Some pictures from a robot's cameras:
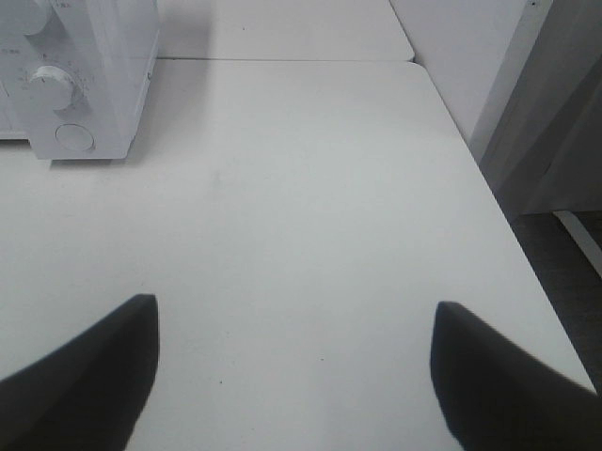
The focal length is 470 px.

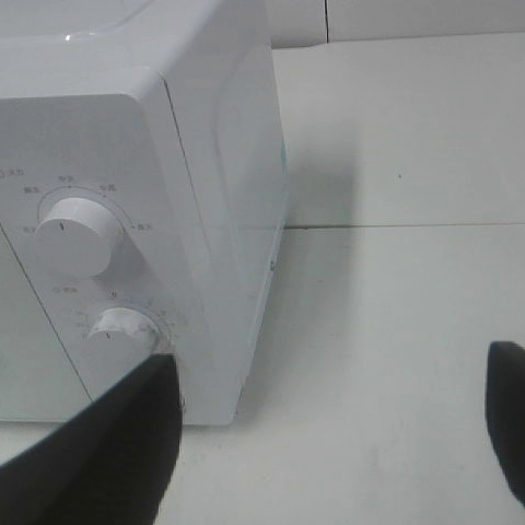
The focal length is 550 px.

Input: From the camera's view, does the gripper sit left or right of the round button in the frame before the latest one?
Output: right
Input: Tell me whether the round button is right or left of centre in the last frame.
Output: left
